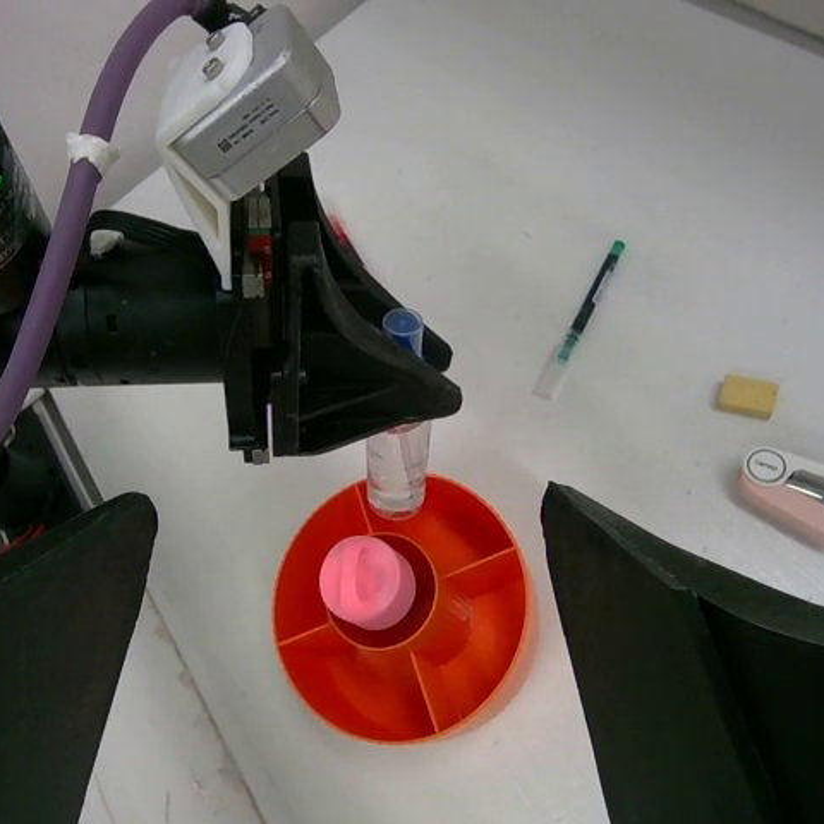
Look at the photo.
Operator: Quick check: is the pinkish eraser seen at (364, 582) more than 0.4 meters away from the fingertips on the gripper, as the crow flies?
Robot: no
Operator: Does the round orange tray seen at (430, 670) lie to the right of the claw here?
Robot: yes
